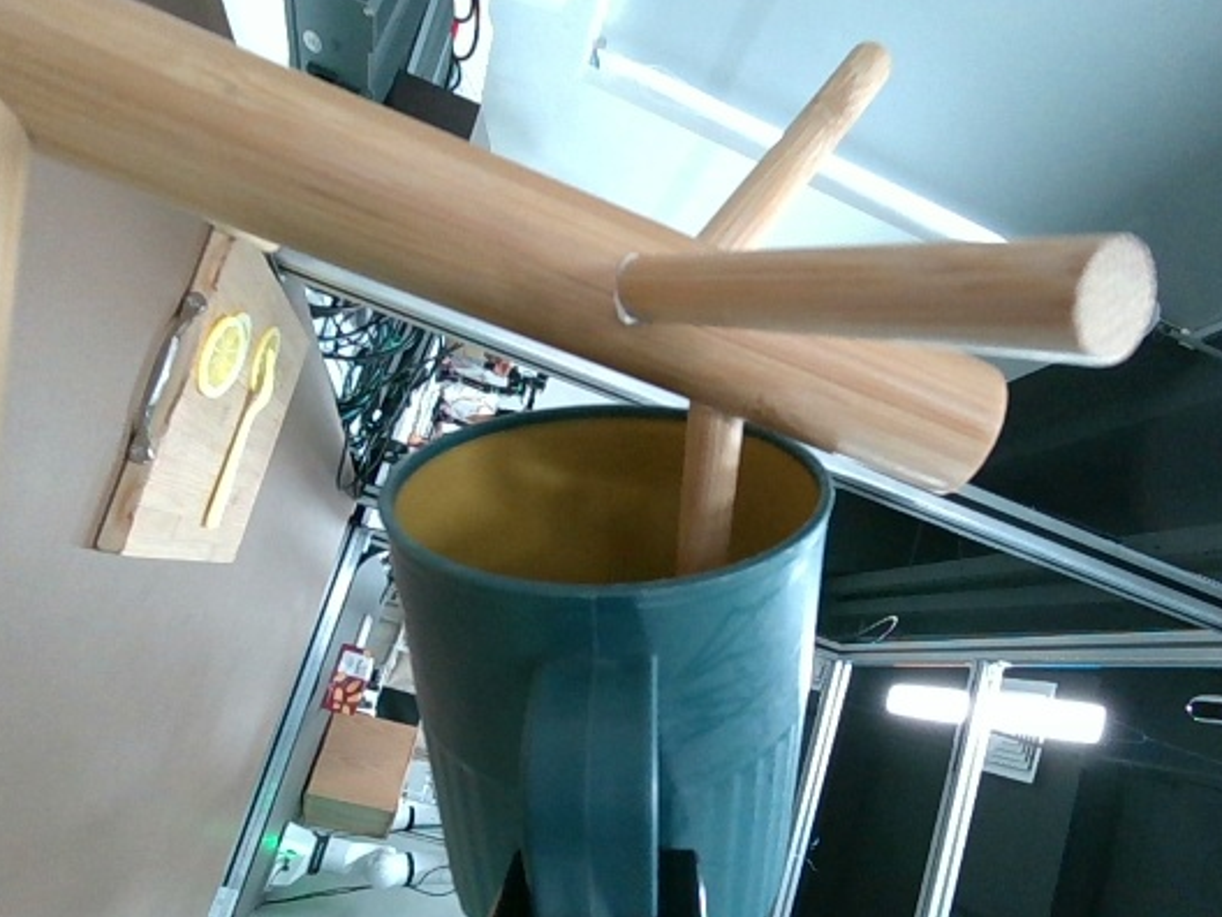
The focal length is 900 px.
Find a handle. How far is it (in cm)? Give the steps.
Location: (593, 712)
Endpoints: (526, 870), (656, 870)
Apparent span = 656 - 526 = 130 px
Physical span: about 1.6 cm
Distance from the camera = focal length * physical span / apparent span = 900 * 1.6 / 130 = 11.1 cm
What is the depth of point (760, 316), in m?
0.11
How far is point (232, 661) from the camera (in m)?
1.16
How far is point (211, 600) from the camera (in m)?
0.94
